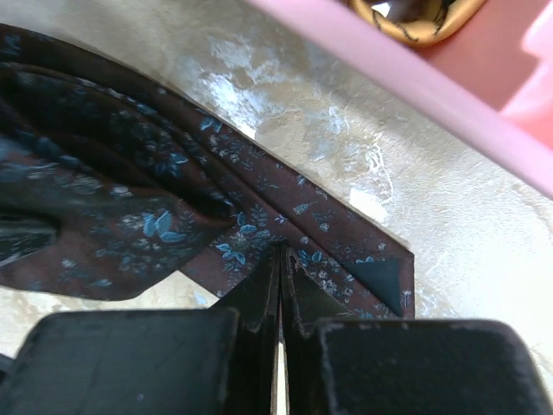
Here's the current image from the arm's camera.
Of the spot at (152,207) and the spot at (453,144), the one farther from the camera is the spot at (453,144).
Out of the spot at (56,125) and the spot at (498,227), the one further from the camera is the spot at (498,227).
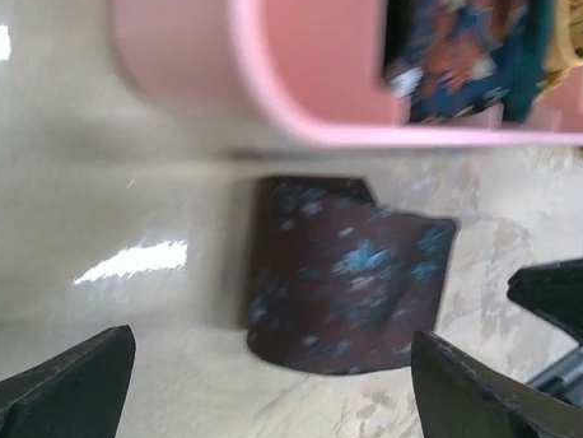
Of the spot at (461,320) and the spot at (65,290), the one farther from the camera is the spot at (461,320).
Out of the spot at (116,338) and the spot at (434,46), the one further from the camera is the spot at (434,46).
